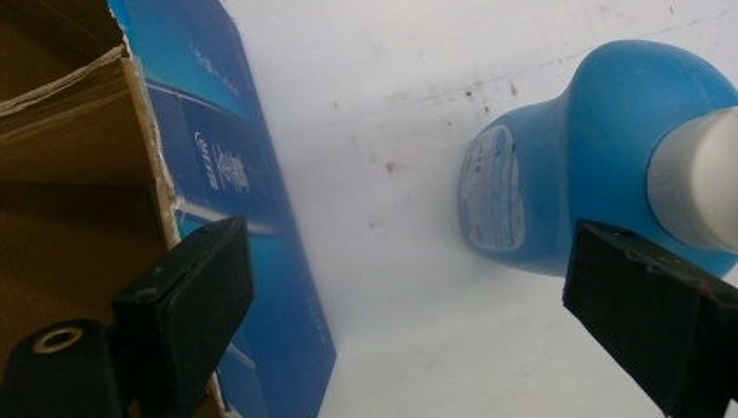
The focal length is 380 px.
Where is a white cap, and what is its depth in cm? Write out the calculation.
Pixel: (693, 168)
Endpoints: (692, 121), (692, 244)
Span in the image = 244 − 121 = 123 px
Actual span ≈ 2.8 cm
Distance from the camera = focal length × actual span / span in the image = 380 × 2.8 / 123 = 8.7 cm
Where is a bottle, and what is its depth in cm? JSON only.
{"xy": [617, 154], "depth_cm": 10.0}
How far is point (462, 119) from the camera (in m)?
0.267
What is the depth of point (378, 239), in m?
0.268
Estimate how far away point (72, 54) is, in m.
0.230
